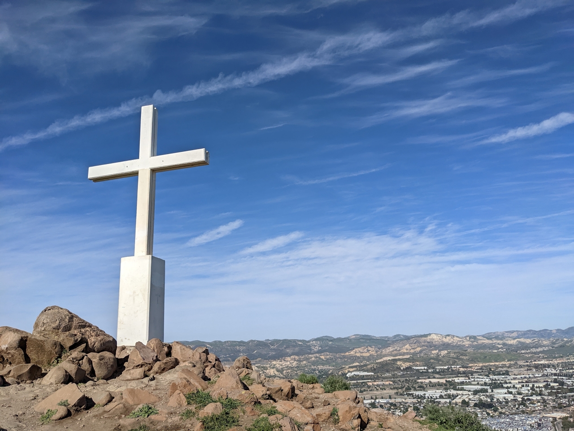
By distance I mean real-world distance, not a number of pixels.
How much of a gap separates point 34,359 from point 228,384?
4.86m

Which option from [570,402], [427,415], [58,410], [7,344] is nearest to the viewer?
[58,410]

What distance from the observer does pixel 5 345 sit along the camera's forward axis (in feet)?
35.0

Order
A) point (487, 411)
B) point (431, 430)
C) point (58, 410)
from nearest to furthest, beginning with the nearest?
point (58, 410), point (431, 430), point (487, 411)

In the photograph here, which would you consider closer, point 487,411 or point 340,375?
point 340,375

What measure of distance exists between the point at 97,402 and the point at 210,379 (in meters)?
2.90

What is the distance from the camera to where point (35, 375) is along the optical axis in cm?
1054

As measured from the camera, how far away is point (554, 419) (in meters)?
47.4

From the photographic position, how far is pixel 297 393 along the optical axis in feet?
40.9

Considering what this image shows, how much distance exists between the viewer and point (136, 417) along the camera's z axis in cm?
894

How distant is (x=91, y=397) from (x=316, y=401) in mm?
5686

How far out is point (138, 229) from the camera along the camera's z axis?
14.4 metres

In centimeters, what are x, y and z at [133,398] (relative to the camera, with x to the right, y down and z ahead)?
(-328, 391, 952)

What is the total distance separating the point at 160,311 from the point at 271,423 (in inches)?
251

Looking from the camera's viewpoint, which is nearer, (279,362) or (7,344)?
(7,344)

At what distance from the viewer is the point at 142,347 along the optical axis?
1210 centimetres

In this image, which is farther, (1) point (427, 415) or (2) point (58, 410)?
(1) point (427, 415)

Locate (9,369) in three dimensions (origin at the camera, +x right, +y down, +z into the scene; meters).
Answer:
(-6.49, 3.59, 10.38)

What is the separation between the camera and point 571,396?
63844 mm

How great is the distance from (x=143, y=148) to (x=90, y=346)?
6.94 meters

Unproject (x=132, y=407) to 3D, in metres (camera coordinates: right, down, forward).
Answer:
(-3.24, 4.03, 9.34)

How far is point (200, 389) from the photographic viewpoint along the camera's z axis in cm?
1017

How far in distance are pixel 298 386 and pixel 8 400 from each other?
300 inches
